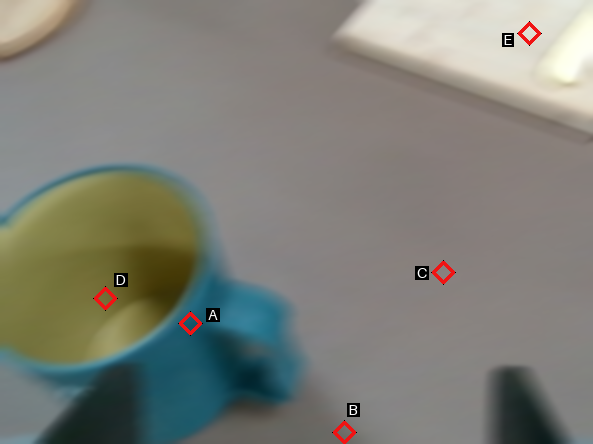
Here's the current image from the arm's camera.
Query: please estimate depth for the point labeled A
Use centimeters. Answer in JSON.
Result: {"result_cm": 21.0}
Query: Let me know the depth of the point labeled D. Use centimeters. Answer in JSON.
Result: {"result_cm": 29.9}
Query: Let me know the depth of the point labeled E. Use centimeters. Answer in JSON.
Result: {"result_cm": 37.7}
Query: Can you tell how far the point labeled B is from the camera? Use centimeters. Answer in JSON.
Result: {"result_cm": 27.0}
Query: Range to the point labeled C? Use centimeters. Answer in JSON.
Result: {"result_cm": 30.7}
